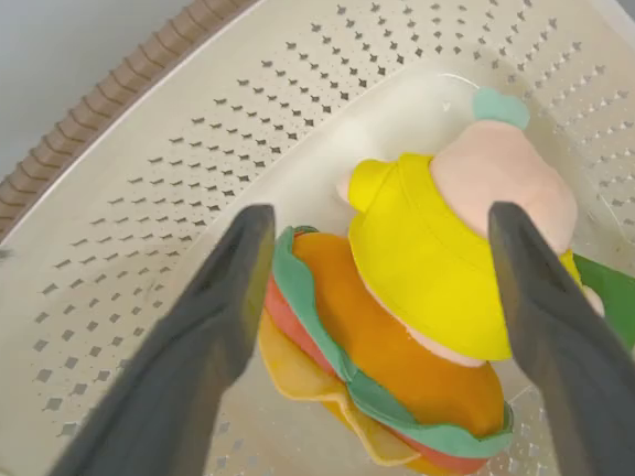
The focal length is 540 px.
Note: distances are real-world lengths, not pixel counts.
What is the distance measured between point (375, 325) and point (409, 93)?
0.455 ft

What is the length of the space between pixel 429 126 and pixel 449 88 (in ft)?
0.077

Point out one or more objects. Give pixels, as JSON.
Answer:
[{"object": "plush toy", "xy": [420, 277]}, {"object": "cream basket", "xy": [135, 69]}]

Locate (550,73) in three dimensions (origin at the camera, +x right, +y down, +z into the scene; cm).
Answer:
(10.9, -7.7, 23.7)

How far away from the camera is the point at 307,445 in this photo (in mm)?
328

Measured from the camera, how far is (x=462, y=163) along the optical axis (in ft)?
0.712

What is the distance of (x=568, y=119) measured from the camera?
25.0 centimetres

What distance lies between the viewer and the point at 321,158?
1.029ft

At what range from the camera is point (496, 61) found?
0.846ft

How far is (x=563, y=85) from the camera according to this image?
0.769 feet

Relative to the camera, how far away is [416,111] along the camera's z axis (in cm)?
29.5

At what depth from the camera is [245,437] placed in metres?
0.321

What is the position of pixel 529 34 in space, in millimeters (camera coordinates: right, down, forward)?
(94, -91, 224)
